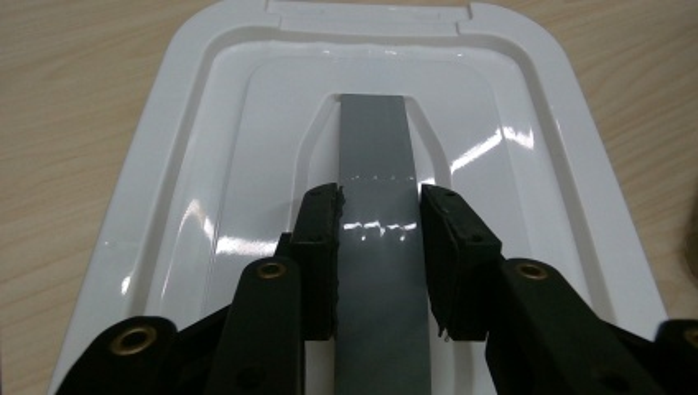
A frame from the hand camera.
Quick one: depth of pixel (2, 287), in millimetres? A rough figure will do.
About 164 millimetres.
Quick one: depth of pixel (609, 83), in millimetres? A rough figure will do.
About 234 millimetres.
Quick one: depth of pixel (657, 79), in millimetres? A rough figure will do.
About 238 millimetres.
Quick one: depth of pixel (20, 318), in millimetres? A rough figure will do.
About 158 millimetres.
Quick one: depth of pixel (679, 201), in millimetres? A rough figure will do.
About 200 millimetres.
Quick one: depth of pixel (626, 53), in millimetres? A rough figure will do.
About 247 millimetres.
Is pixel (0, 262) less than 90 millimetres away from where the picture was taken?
Nope.
